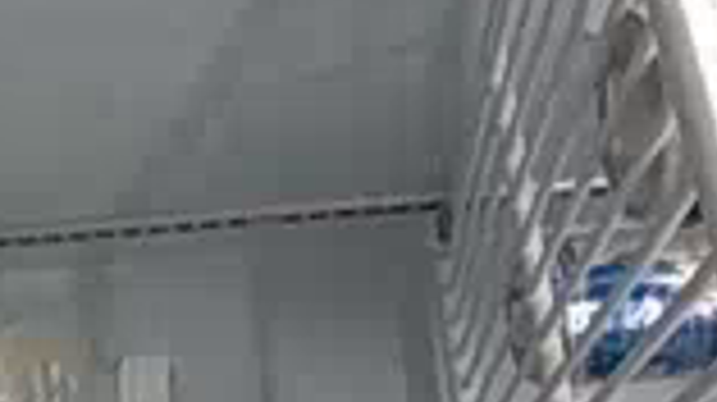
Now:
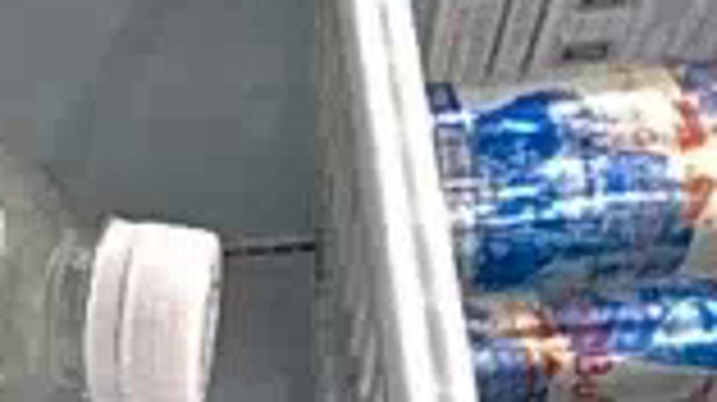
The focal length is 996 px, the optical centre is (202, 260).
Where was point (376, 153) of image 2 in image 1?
[698, 47]
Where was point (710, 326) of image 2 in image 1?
out of view
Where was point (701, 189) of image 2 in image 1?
out of view
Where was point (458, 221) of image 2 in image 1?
out of view
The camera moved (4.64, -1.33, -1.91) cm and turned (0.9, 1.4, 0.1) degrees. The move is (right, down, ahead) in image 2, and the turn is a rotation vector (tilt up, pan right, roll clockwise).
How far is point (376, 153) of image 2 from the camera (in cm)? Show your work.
Match in image 1: (698, 47)
Lens distortion: small
With the camera's turn undone = (698, 47) rotated by (-0.9, -1.4, -0.1) degrees = (666, 65)
Shift in x = 666 - 376 = 290 px
Pixels from centre = 666 - 202 = 464 px
Depth = (focal length * move right - pixels from centre * move ahead) / shift = (996 * 4.64 - 464 * (-1.91)) / 290 = (4621.44 - (-886.24)) / 290 = 5507.68 / 290 = 19.0 cm
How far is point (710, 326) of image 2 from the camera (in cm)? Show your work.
Match in image 1: out of view, so can't triangulate
Estimated depth: about 34.3 cm
